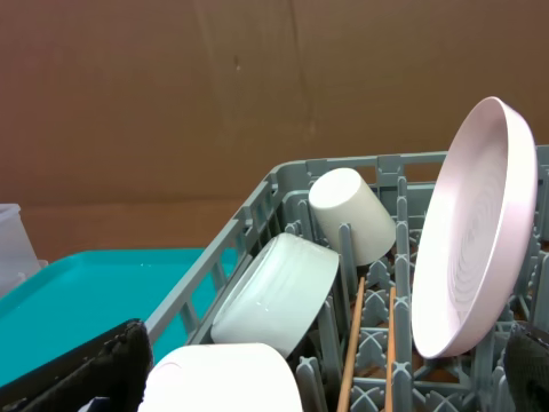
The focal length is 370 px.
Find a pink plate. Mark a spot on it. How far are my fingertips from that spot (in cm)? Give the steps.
Where the fingertips would meet: pixel (325, 341), depth: about 9.5 cm
Pink plate: pixel (478, 227), depth: about 27.6 cm
Ahead = object depth - fingertip depth = 27.6 - 9.5 = 18.1 cm
Right of the fingertips: about 11.4 cm
Down from the fingertips: about -1.8 cm
Distance = sqrt(ahead^2 + right^2 + down^2) = sqrt(18.1^2 + 11.4^2 + (-1.8)^2) = 21.5 cm
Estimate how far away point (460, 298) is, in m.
0.272
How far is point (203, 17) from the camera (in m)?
0.562
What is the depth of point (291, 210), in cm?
50.0
